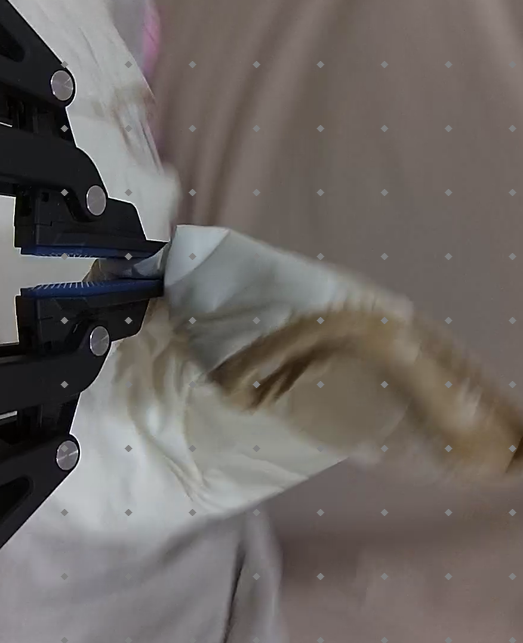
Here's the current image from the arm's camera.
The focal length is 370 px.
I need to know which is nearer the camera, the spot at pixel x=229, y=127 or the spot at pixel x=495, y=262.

the spot at pixel x=495, y=262

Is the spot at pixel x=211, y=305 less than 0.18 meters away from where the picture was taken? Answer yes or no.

yes

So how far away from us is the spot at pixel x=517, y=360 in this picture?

Maybe 0.255 meters.

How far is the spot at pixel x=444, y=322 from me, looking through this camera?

Roughly 0.290 meters.

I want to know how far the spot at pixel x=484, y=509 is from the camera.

The spot at pixel x=484, y=509 sits about 0.276 meters away.

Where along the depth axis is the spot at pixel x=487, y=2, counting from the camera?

About 0.202 meters from the camera.

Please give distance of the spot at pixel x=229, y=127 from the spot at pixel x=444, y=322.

Around 0.318 meters.

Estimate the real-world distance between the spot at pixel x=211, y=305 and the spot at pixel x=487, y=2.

My estimate is 0.390 meters.

